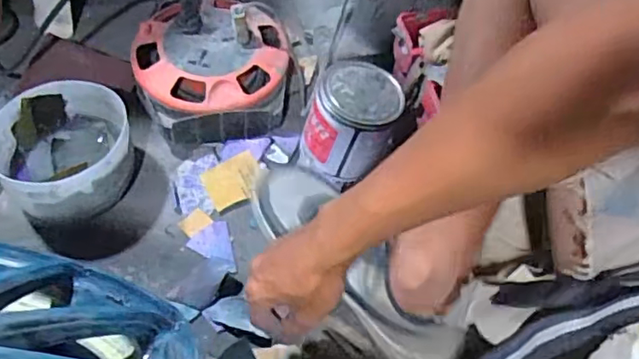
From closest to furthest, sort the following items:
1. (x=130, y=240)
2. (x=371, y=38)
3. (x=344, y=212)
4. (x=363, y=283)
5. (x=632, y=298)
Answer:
1. (x=632, y=298)
2. (x=344, y=212)
3. (x=363, y=283)
4. (x=130, y=240)
5. (x=371, y=38)

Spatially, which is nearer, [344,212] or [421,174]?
[421,174]

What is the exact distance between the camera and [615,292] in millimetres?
369

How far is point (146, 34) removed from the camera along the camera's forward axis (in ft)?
2.441

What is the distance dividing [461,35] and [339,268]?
19.8cm

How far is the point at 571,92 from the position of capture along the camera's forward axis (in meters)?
0.316

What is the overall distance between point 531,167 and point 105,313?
1.000ft

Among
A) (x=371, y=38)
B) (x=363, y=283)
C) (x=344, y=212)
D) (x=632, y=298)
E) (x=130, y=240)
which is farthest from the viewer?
(x=371, y=38)

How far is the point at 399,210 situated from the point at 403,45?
35.9 cm

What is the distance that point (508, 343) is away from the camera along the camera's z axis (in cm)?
44.9

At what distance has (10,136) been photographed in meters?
0.674

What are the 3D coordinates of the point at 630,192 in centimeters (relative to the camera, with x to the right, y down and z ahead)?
(18.8, 0.8, 37.1)

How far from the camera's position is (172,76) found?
71.0 cm

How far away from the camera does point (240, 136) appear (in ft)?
2.454

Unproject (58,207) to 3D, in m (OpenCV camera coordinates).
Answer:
(-0.290, 0.031, 0.640)

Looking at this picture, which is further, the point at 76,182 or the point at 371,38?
the point at 371,38

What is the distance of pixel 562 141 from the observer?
333 millimetres

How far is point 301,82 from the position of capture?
2.776 ft

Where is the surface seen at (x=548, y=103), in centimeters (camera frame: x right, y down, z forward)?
(12.1, -4.0, 32.3)

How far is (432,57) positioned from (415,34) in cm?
4.1

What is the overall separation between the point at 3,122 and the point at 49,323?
0.365 m

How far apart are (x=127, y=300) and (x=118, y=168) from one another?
207mm

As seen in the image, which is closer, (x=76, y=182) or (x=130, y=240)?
(x=76, y=182)
